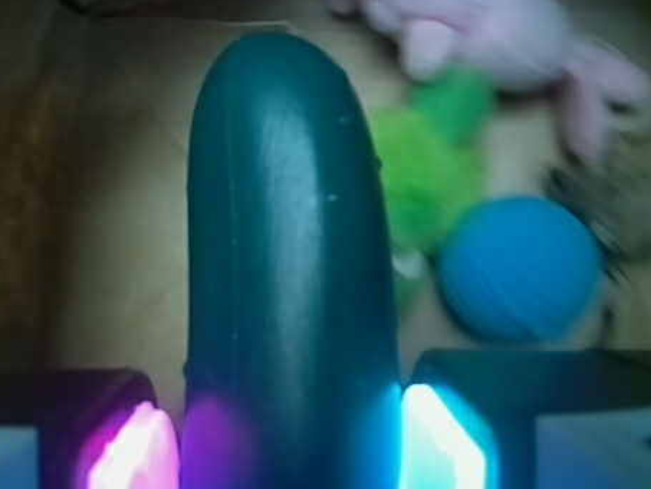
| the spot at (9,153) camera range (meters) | 0.153 |
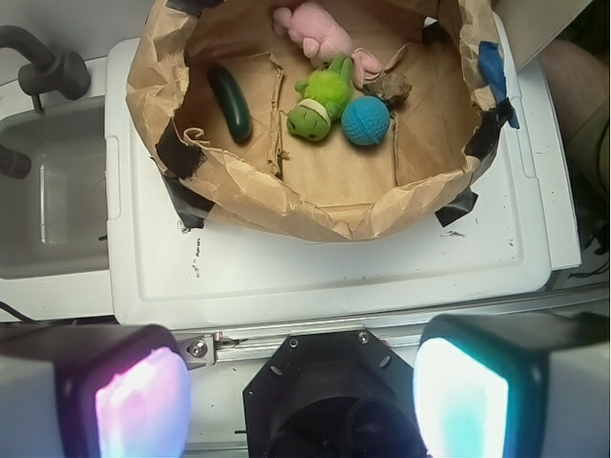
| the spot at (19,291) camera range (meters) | 0.306 |
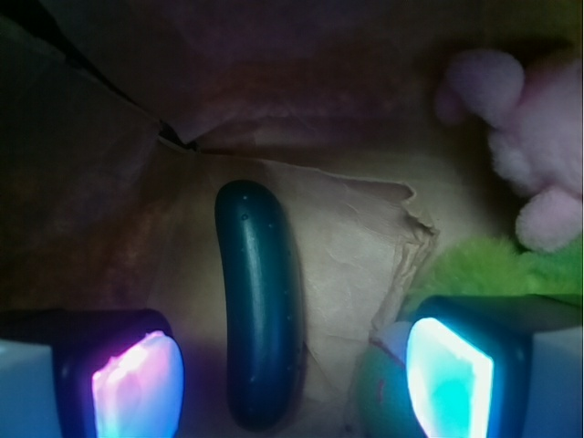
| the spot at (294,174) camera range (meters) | 0.107 |
